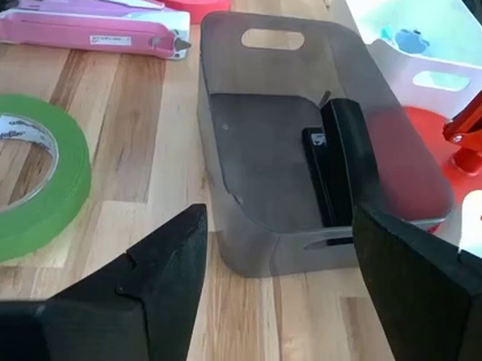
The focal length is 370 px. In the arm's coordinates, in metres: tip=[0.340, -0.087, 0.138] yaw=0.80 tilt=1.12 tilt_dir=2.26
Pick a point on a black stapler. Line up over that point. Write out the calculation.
Black stapler: at (343, 159)
Spot straight below the gripper: (210, 355)
Offset right in the image ≈ 0.080 m
Offset up in the image ≈ 0.123 m
Image right, in the arm's axes = (cos(yaw), sin(yaw)) = (cos(0.80), sin(0.80)) = (0.697, 0.717)
Image up, in the arm's axes = (-sin(yaw), cos(yaw)) = (-0.717, 0.697)
Move = offset right × image right + offset up × image up = 0.080 × (0.697, 0.717) + 0.123 × (-0.717, 0.697) = (-0.032, 0.143) m
Target = tip + move = (0.340, -0.087) + (-0.032, 0.143) = (0.308, 0.056) m
Distance to move = √((-0.032)² + 0.143²) = 0.147 m
Lined up to begin with (within 0.02 m)? 0.147 ≥ 0.02, so no
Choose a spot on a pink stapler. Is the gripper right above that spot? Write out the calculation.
Pink stapler: at (93, 25)
Spot straight below the gripper: (210, 355)
Offset right in the image ≈ -0.131 m
Offset up in the image ≈ 0.248 m
Image right, in the arm's axes = (cos(yaw), sin(yaw)) = (cos(0.80), sin(0.80)) = (0.697, 0.717)
Image up, in the arm's axes = (-sin(yaw), cos(yaw)) = (-0.717, 0.697)
Move = offset right × image right + offset up × image up = -0.131 × (0.697, 0.717) + 0.248 × (-0.717, 0.697) = (-0.269, 0.079) m
Target = tip + move = (0.340, -0.087) + (-0.269, 0.079) = (0.071, -0.008) m
Distance to move = √((-0.269)² + 0.079²) = 0.280 m
Lined up (within 0.02 m)? 0.280 ≥ 0.02, so no
